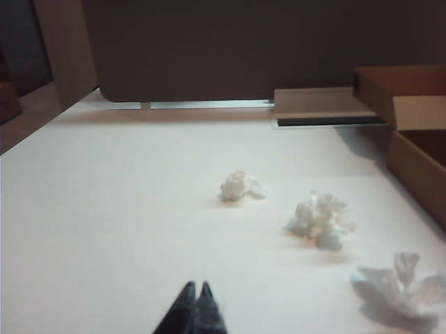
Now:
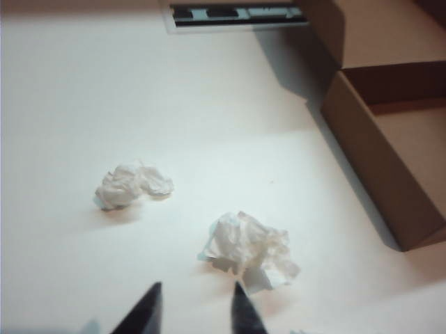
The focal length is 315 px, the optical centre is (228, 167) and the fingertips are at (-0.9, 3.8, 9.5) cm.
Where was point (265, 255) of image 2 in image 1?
[329, 216]
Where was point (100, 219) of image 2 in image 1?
[218, 204]
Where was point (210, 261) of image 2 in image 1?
[291, 231]
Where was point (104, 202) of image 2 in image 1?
[224, 191]
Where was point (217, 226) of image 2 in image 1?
[297, 206]
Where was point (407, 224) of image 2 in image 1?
out of view
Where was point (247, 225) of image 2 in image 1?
[317, 197]
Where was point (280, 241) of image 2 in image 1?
[341, 209]
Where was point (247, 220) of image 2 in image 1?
[317, 194]
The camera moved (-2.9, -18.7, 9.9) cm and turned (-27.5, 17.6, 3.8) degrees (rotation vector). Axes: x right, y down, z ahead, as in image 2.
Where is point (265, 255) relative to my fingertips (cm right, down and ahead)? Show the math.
Same point in image 1: (329, 216)
Lens distortion: small
Without the rotation = (329, 216) rotated by (27.5, -17.6, -3.8) degrees = (227, 57)
Disparity in y = 57 - 255 = -198 px
Pixels from centre = 57 - 167 = -110 px
Depth = (focal length × move down - pixels from centre × move ahead) / disparity = (315 × (-18.7) - (-110) × 9.9) / (-198) = (-5890.5 - (-1089)) / (-198) = -4801.5 / (-198) = 24.2 cm
Right of the camera = (x - centre x) × depth / focal length = (265 - 228) × 24.2 / 315 = 2.8 cm
Down from the camera = (y - centre y) × depth / focal length = (255 - 167) × 24.2 / 315 = 6.8 cm
From the fingertips = (right, down, depth) - fingertips = (2.8, 6.8, 24.2) - (-0.9, 3.8, 9.5) = (3.7, 3.0, 14.7) cm
If I closed now, would that point be between the fingertips? no
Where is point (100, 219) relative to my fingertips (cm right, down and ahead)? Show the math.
Same point in image 1: (218, 204)
Lens distortion: small
Without the rotation = (218, 204) rotated by (27.5, -17.6, -3.8) degrees = (108, 48)
Disparity in y = 48 - 219 = -171 px
Pixels from centre = 48 - 167 = -119 px
Depth = (focal length × move down - pixels from centre × move ahead) / disparity = (315 × (-18.7) - (-119) × 9.9) / (-171) = (-5890.5 - (-1178.1)) / (-171) = -4712.4 / (-171) = 27.6 cm
Right of the camera = (x - centre x) × depth / focal length = (100 - 228) × 27.6 / 315 = -11.2 cm
Down from the camera = (y - centre y) × depth / focal length = (219 - 167) × 27.6 / 315 = 4.6 cm
From the fingertips = (right, down, depth) - fingertips = (-11.2, 4.6, 27.6) - (-0.9, 3.8, 9.5) = (-10.3, 0.8, 18.1) cm
If I closed now, would that point be between the fingertips? no
